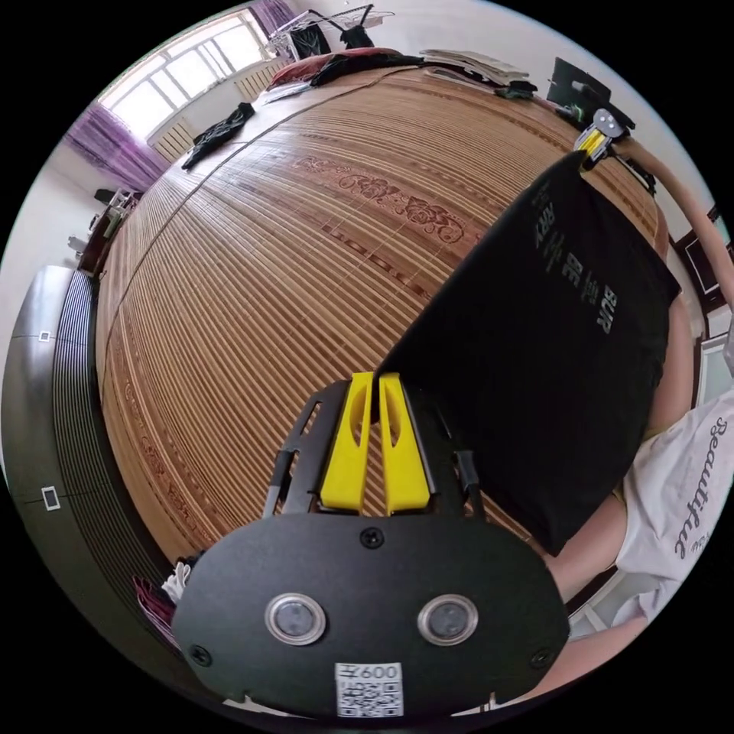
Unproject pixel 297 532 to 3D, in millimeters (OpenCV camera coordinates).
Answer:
(-20, 41, 46)

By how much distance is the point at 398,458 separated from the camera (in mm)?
76

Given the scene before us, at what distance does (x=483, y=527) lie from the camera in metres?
0.047

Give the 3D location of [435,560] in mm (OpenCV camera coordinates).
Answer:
(16, 46, 41)

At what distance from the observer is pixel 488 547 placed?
4.2cm

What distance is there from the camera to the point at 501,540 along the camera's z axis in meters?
0.043

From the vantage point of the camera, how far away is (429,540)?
0.148ft

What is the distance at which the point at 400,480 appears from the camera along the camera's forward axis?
0.225 ft

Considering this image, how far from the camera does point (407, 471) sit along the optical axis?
7.1 cm

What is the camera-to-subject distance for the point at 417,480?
68mm

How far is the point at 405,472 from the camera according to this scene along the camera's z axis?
7.1 cm

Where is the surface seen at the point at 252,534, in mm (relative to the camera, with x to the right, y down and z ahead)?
(-33, 44, 44)

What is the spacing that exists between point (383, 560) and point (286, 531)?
0.026m
